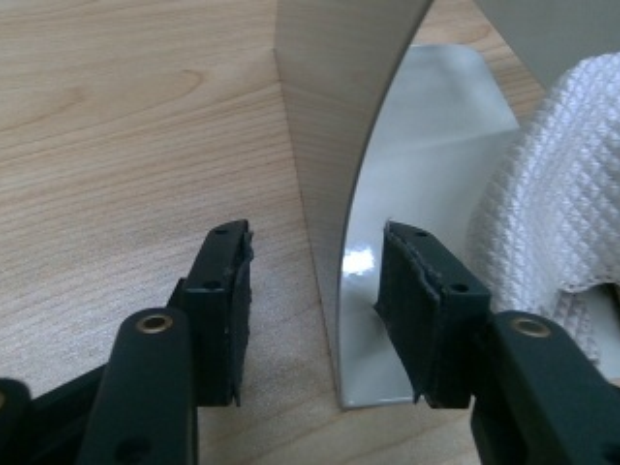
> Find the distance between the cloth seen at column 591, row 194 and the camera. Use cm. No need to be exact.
12 cm
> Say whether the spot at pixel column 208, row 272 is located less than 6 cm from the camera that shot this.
no
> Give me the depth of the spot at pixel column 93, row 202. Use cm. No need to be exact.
12 cm
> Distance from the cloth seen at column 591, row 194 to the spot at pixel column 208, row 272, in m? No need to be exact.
0.10 m
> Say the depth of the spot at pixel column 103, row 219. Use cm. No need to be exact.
11 cm
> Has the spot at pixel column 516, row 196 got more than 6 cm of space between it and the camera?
yes
